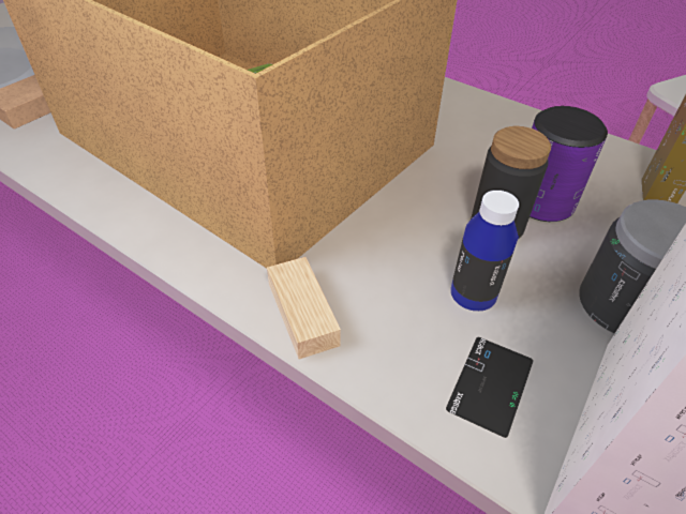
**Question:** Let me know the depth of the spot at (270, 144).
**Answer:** 45.3 cm

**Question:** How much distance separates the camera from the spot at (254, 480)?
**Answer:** 111.6 cm

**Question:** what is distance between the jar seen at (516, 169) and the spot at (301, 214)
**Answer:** 21.3 cm

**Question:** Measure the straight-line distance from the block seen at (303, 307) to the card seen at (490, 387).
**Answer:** 17.9 cm

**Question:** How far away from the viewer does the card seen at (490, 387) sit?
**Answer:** 47.7 cm

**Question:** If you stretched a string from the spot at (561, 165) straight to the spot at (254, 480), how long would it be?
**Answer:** 87.8 cm

